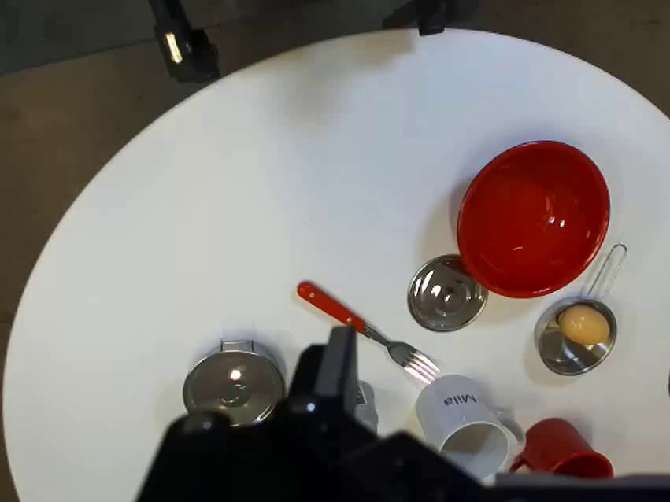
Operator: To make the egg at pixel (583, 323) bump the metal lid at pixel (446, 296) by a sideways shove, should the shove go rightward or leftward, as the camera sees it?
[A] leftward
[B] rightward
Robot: A
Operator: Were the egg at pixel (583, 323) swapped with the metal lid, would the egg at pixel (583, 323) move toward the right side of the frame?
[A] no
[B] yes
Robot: A
